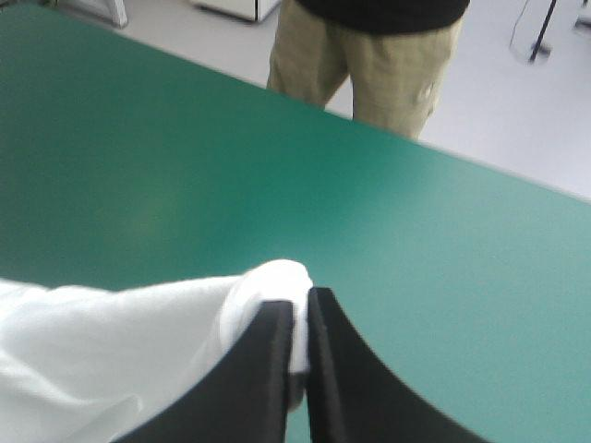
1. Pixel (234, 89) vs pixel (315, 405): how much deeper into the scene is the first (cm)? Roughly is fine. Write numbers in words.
sixty-eight centimetres
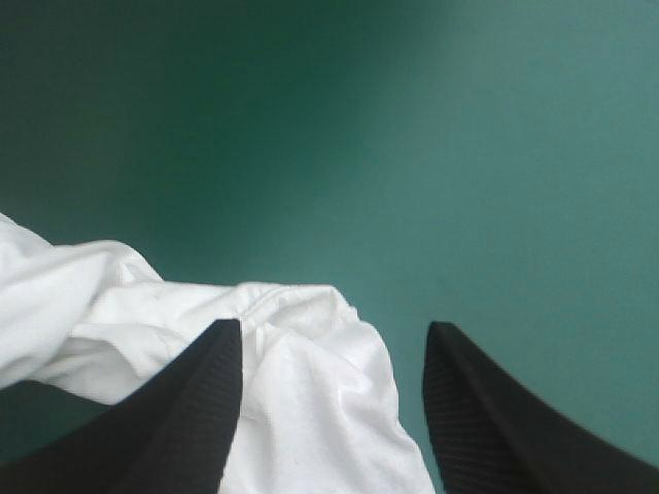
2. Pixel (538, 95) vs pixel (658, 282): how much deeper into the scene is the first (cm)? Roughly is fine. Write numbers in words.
five centimetres
